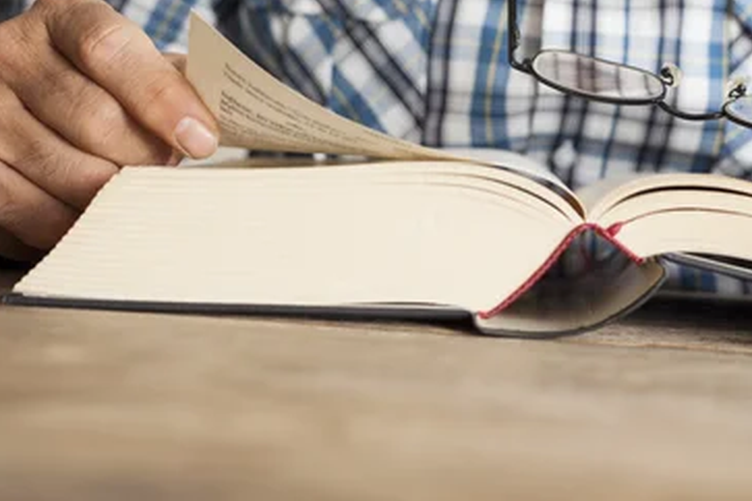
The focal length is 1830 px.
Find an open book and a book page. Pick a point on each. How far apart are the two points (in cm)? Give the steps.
Open book: pixel (479, 232), depth ≈ 58.4 cm
Book page: pixel (307, 119), depth ≈ 59.3 cm
Gap across the image ≈ 6.7 cm
Depth gap = 59.3 - 58.4 = 0.9 cm
Straight-line distance = √(gap across the image² + depth gap²) = √(6.7² + 0.9²) = 6.8 cm
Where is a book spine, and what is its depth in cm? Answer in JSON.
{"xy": [556, 257], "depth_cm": 58.4}
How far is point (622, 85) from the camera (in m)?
0.718
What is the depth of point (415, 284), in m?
0.578
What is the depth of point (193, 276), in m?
0.565
